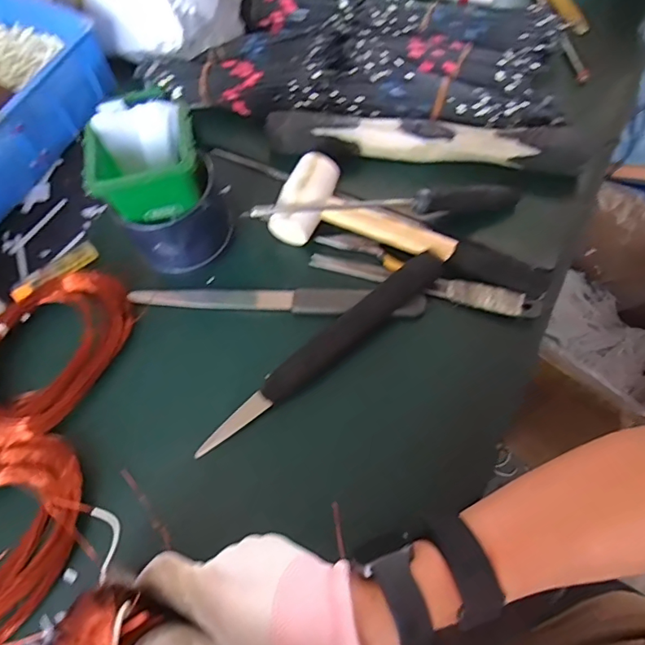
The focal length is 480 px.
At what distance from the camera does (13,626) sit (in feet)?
1.160

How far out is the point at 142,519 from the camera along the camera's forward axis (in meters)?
0.380

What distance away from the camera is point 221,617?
0.807 feet

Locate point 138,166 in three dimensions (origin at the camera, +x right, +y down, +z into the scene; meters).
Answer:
(-0.162, -0.136, 0.437)

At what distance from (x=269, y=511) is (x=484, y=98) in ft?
1.477

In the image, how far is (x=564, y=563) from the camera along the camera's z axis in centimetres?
27.2

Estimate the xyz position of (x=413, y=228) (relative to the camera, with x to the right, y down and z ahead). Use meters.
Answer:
(0.085, -0.087, 0.458)

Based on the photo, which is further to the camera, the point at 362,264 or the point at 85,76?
the point at 85,76

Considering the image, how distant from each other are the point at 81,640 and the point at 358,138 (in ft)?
1.518

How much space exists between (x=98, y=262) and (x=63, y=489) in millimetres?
234

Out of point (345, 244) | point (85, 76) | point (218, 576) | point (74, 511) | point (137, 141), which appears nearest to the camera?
point (218, 576)

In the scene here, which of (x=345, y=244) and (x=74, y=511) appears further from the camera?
(x=345, y=244)

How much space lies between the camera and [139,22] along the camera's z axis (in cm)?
56.3

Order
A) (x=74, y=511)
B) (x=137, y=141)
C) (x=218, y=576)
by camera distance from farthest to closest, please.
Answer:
(x=137, y=141) > (x=74, y=511) > (x=218, y=576)

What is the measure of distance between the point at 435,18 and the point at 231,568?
0.602 meters

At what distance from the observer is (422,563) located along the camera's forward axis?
0.264 metres

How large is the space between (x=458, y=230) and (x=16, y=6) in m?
0.569

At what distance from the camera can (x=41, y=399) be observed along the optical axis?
1.419 ft

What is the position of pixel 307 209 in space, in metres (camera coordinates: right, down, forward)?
(-0.014, -0.105, 0.462)

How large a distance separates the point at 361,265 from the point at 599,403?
1.546 feet

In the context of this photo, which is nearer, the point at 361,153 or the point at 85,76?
the point at 361,153

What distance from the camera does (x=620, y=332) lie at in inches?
37.71

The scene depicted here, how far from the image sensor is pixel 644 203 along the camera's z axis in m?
0.847
